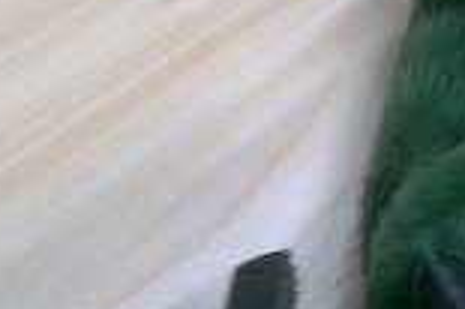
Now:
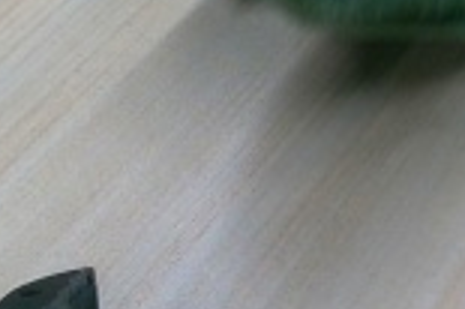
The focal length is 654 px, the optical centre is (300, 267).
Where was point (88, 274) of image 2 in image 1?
on the gripper
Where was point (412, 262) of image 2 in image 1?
out of view
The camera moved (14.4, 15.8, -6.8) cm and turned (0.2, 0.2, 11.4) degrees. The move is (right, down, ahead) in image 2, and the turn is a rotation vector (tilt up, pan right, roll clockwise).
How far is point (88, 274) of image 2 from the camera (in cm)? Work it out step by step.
In image 1: it moves with the camera, so can't triangulate
Estimated depth ≈ 8.8 cm
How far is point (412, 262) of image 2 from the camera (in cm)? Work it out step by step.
In image 1: out of view, so can't triangulate
Estimated depth ≈ 11.6 cm
